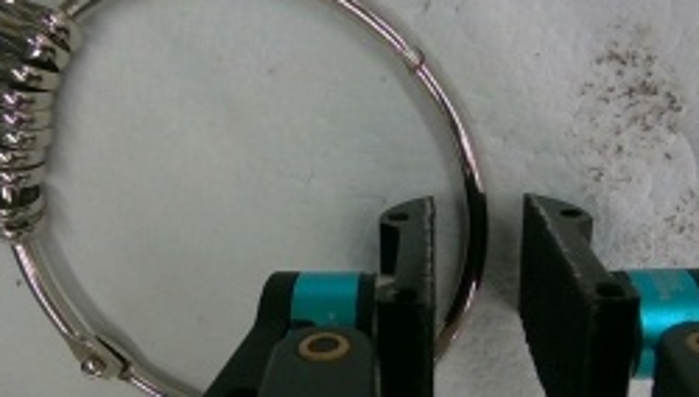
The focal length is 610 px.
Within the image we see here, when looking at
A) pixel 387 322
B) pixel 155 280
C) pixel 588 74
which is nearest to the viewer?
pixel 387 322

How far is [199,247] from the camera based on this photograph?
0.117m

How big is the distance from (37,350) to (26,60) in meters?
0.058

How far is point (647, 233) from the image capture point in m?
0.100

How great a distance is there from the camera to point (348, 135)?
0.350ft

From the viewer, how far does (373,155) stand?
0.107 metres

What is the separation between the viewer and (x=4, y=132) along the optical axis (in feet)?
0.359

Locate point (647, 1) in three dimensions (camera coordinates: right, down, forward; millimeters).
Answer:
(47, -31, 93)

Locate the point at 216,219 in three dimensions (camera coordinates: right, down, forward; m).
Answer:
(-0.024, 0.004, 0.115)

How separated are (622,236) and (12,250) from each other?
11.2 cm

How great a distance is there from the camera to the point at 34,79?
10.8 centimetres

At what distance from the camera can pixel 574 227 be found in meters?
0.079

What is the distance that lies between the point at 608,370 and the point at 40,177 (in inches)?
3.99

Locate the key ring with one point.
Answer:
(247, 171)

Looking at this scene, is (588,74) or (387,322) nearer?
(387,322)

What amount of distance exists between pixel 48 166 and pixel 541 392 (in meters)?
0.101

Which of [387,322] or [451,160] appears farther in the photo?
[451,160]

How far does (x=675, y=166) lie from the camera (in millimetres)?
97
